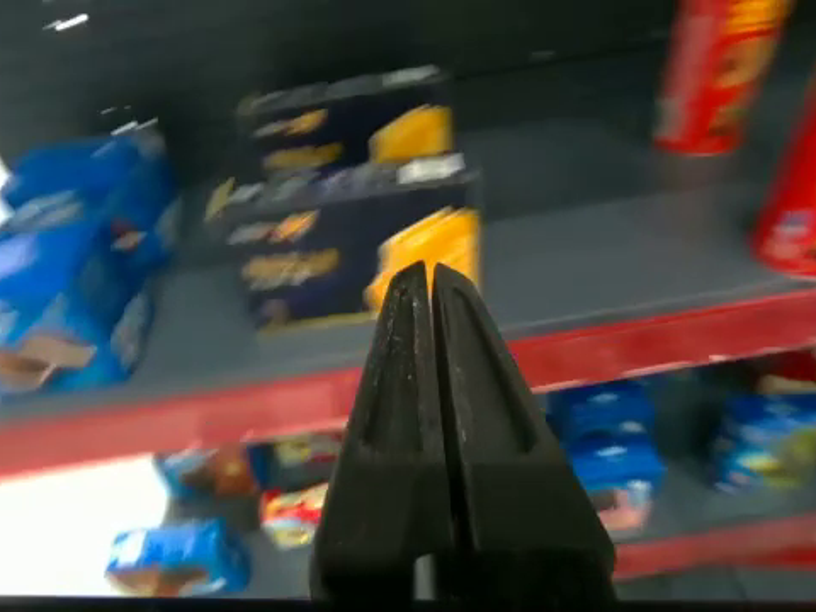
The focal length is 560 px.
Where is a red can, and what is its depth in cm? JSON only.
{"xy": [725, 41], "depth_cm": 42.4}
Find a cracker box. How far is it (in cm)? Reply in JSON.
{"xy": [29, 305], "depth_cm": 31.1}
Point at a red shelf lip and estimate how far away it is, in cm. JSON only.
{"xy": [252, 413], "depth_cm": 35.3}
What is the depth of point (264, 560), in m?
0.665
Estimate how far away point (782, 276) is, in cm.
37.4
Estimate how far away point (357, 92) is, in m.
0.376
